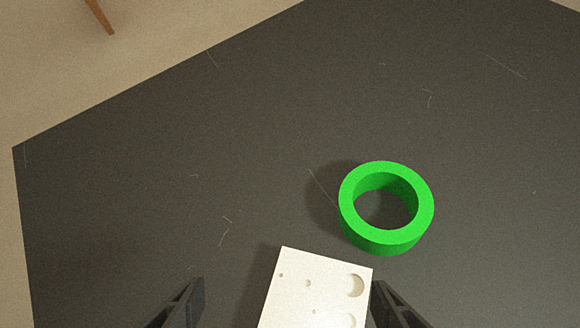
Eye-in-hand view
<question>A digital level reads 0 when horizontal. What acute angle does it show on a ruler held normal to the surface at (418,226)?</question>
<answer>~90°</answer>
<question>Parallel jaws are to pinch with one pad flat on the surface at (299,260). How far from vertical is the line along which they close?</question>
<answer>~0°</answer>
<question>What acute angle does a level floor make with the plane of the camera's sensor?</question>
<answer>~33°</answer>
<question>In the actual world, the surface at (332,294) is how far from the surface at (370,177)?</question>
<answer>~15 centimetres</answer>
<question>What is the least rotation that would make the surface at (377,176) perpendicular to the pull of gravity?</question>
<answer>~90°</answer>
